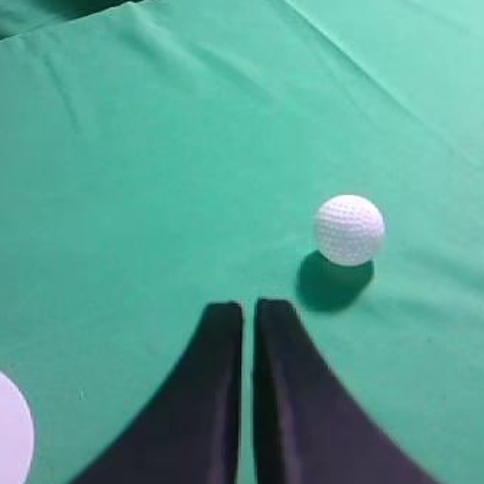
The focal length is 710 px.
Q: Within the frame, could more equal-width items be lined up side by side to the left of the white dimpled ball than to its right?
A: yes
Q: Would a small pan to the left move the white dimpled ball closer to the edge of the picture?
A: yes
